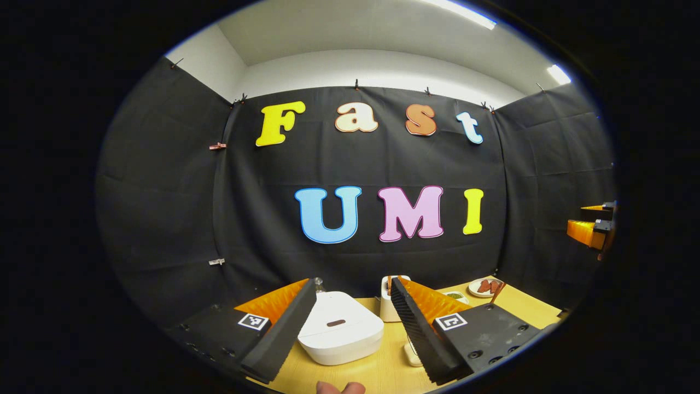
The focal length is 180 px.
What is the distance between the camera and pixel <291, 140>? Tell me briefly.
The distance between the lens and pixel <291, 140> is 857 mm.
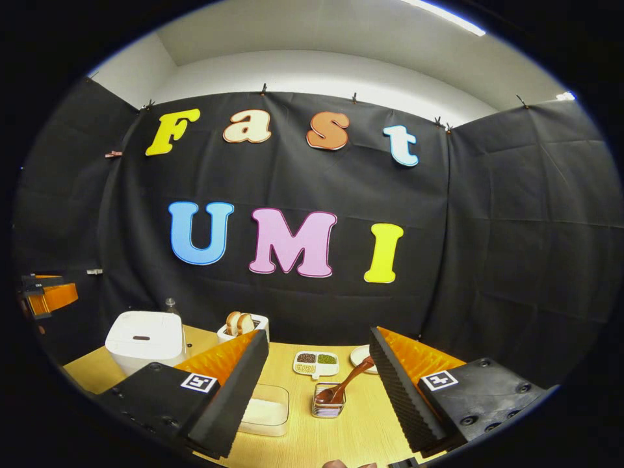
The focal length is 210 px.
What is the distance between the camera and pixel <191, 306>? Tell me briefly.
The distance between the lens and pixel <191, 306> is 815 mm.
